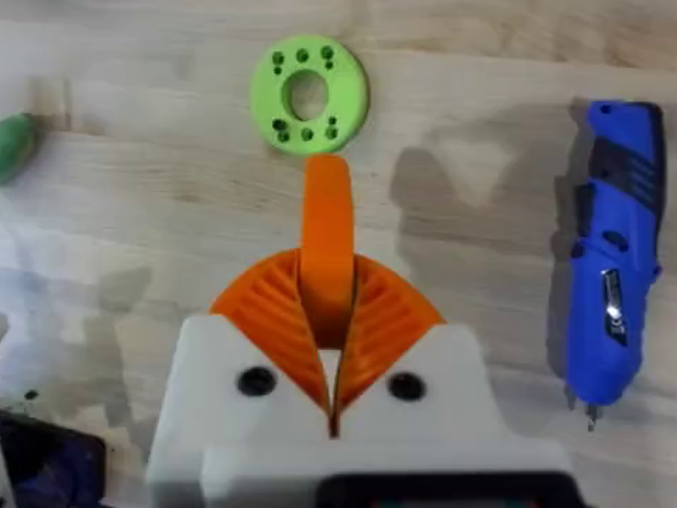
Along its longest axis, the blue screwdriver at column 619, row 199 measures twenty centimetres.
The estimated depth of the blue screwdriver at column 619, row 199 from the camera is thirty-three centimetres.
